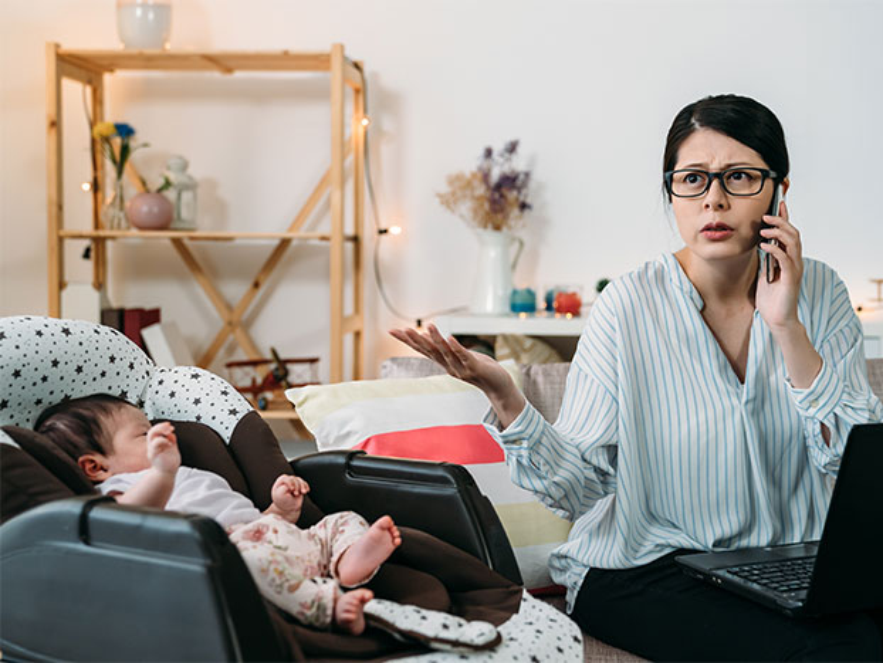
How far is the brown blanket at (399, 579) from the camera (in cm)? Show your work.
Opposite edges: (293, 658), (515, 583)
Physical span ≈ 28.3 cm
Apparent span = √((515 − 293)² + (658 − 583)²) = 234 px
Focal length ≈ 990 px
Distance from the camera = focal length × physical span ÷ apparent span = 990 × 28.3 ÷ 234 = 119.7 cm
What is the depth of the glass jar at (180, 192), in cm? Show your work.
Opposite edges: (180, 155), (179, 229)
Physical span ≈ 23.9 cm
Apparent span = √((180 − 179)² + (229 − 155)²) = 74 px
Distance from the camera = focal length × physical span ÷ apparent span = 990 × 23.9 ÷ 74 = 319.7 cm
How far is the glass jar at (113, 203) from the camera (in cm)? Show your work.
Opposite edges: (114, 177), (119, 229)
Physical span ≈ 16.9 cm
Apparent span = √((119 − 114)² + (229 − 177)²) = 52 px
Distance from the camera = focal length × physical span ÷ apparent span = 990 × 16.9 ÷ 52 = 321.8 cm
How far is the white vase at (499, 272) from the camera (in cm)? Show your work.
Opposite edges: (499, 231), (494, 315)
Physical span ≈ 26.1 cm
Apparent span = √((499 − 494)² + (315 − 231)²) = 84 px
Distance from the camera = focal length × physical span ÷ apparent span = 990 × 26.1 ÷ 84 = 307.6 cm
